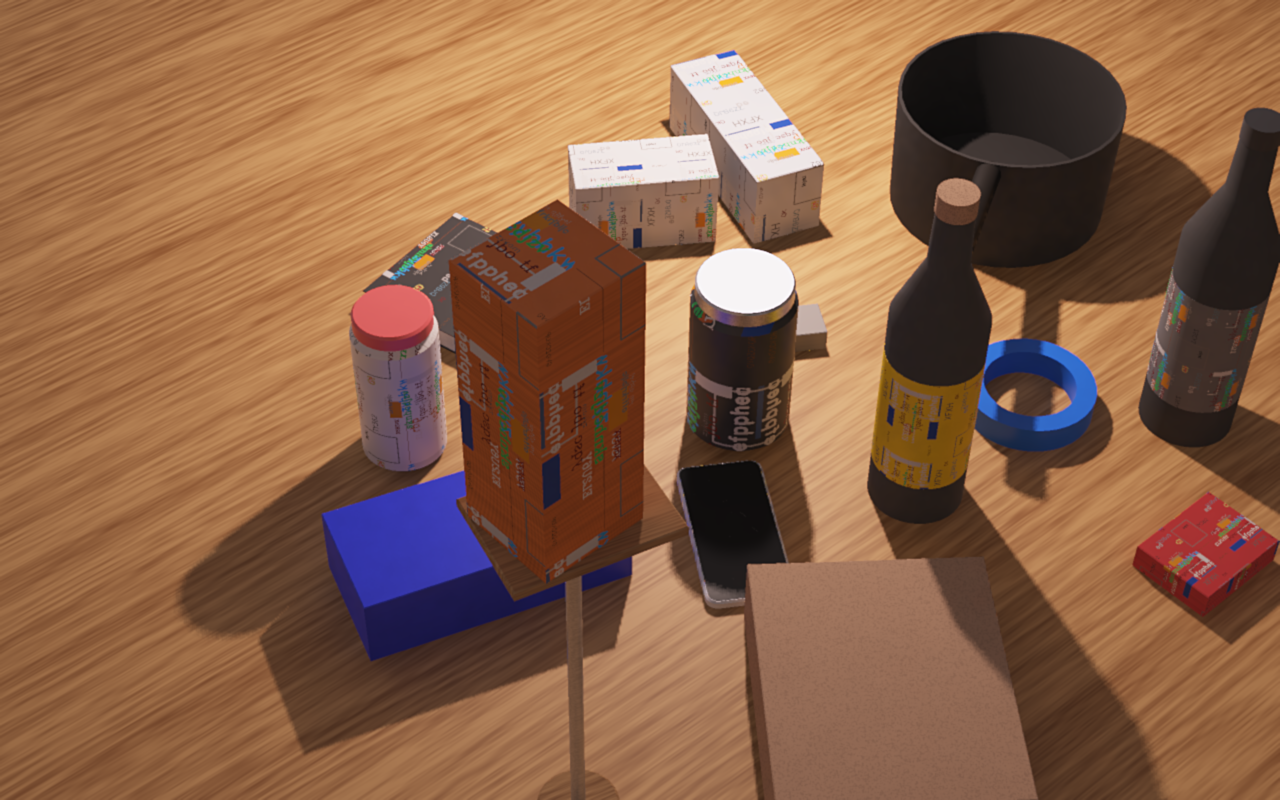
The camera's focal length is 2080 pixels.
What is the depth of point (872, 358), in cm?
175.7
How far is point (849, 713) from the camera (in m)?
1.419
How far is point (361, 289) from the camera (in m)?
1.814
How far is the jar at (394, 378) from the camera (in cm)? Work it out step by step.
Physical size: about 6.6 cm
Edge pixels: (355, 383), (441, 373)
Apparent size = sqrt((441 - 355)^2 + (383 - 373)^2) = 87 px
Depth = focal length * physical size / apparent size = 2080 * 6.6 / 87 = 157.8 cm
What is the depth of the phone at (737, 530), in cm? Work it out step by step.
Physical size: about 7.0 cm
Edge pixels: (691, 542), (776, 521)
Apparent size = sqrt((776 - 691)^2 + (542 - 521)^2) = 88 px
Depth = focal length * physical size / apparent size = 2080 * 7.0 / 88 = 165.5 cm
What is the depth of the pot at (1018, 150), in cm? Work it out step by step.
Physical size: about 19.1 cm
Edge pixels: (894, 139), (1115, 159)
Apparent size = sqrt((1115 - 894)^2 + (159 - 139)^2) = 222 px
Depth = focal length * physical size / apparent size = 2080 * 19.1 / 222 = 179.0 cm
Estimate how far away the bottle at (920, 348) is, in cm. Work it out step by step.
Physical size: about 7.5 cm
Edge pixels: (884, 342), (985, 359)
Apparent size = sqrt((985 - 884)^2 + (359 - 342)^2) = 102 px
Depth = focal length * physical size / apparent size = 2080 * 7.5 / 102 = 152.9 cm
